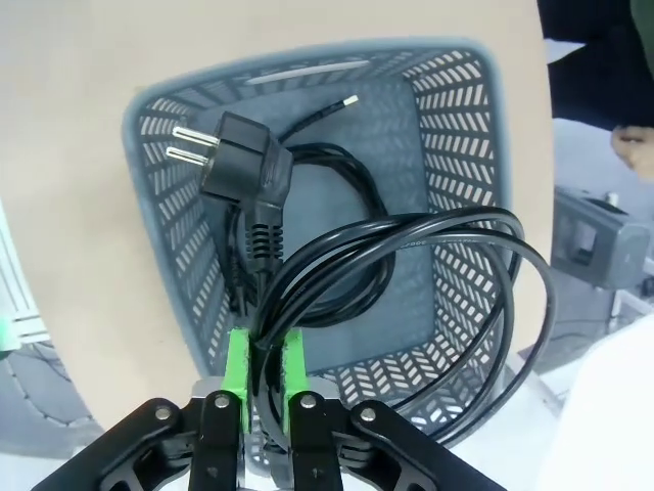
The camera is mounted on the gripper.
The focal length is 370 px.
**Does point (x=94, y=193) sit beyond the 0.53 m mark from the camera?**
no

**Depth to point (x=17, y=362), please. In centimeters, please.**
roughly 123.8 cm

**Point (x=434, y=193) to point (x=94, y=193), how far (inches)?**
roughly 12.3 in

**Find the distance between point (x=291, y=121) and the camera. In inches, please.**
roughly 11.8 in

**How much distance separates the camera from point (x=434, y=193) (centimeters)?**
roughly 32.4 cm

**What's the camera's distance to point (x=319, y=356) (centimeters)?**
roughly 38.4 cm

